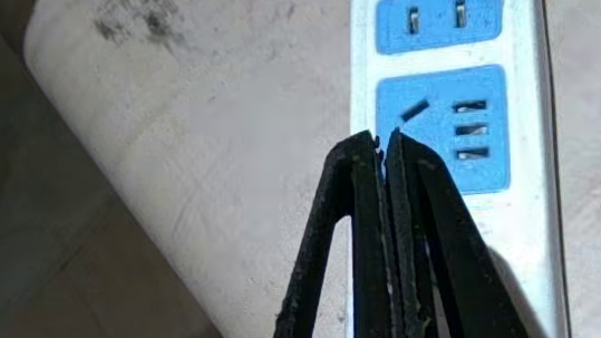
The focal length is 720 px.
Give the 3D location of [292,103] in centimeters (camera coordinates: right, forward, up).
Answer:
(-0.3, 23.9, 2.2)

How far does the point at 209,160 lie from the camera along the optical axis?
9.61 inches

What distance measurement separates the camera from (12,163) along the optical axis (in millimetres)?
1405

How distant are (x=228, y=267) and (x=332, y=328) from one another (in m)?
0.052

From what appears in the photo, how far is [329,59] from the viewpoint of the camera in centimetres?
23.9

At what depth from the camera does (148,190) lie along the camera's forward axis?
0.250 meters

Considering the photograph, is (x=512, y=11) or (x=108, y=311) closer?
(x=512, y=11)

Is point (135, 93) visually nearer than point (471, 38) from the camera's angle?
No

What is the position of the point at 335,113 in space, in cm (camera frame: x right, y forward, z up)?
(1.1, 23.0, 1.8)

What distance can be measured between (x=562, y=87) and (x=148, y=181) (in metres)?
0.139

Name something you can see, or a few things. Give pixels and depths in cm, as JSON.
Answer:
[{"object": "power strip", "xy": [453, 57], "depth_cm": 18.8}]

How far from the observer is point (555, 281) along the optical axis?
0.538 feet

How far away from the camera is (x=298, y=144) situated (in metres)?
0.232

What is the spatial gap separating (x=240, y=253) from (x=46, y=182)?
1207mm

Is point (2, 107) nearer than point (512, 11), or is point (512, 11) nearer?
point (512, 11)

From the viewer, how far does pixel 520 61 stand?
0.593ft

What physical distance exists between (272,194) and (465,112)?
0.238ft

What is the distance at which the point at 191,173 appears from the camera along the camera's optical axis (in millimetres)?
245
